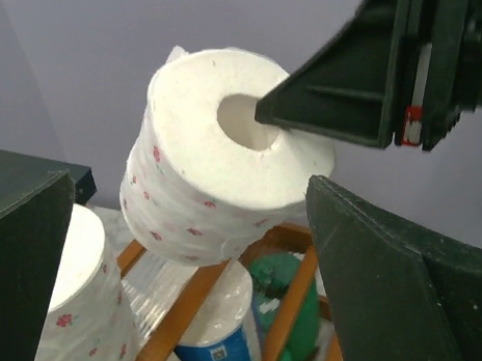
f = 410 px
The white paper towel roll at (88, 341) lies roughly 16.8cm from the fingertips.
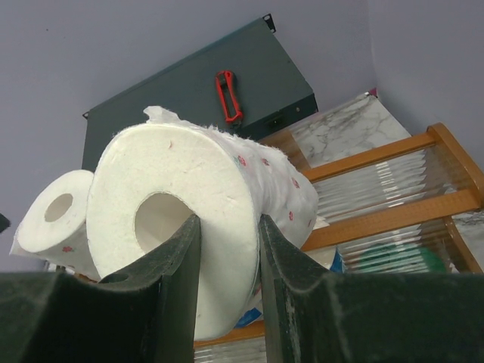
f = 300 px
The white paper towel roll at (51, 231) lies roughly 26.2cm from the fingertips.
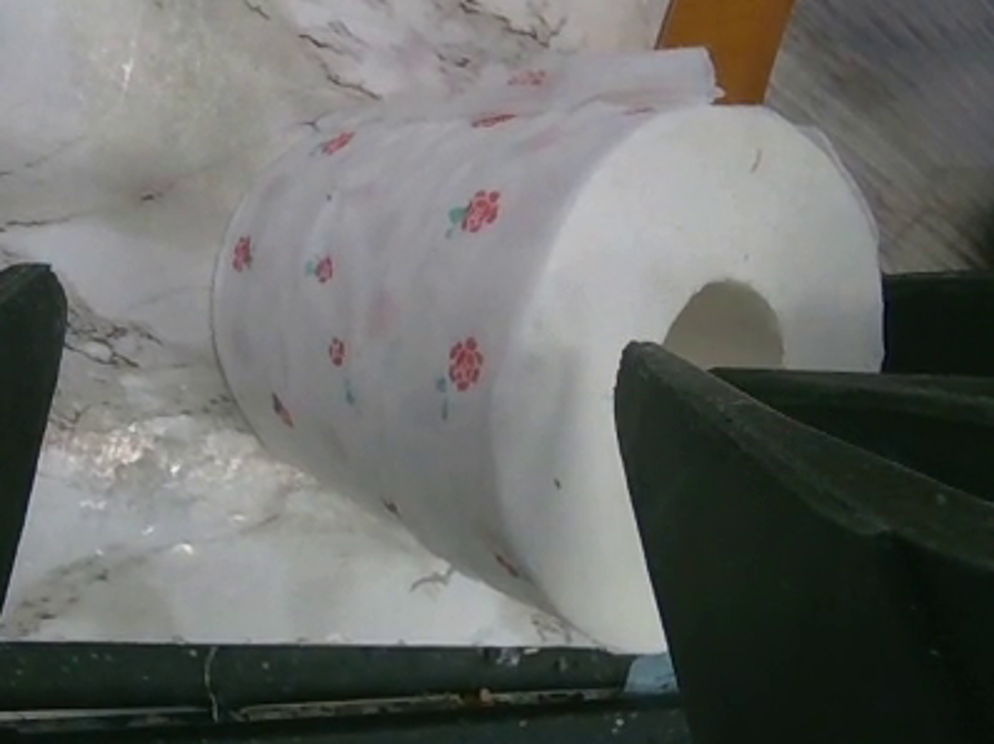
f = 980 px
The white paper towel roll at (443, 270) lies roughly 3.7cm from the fingertips.
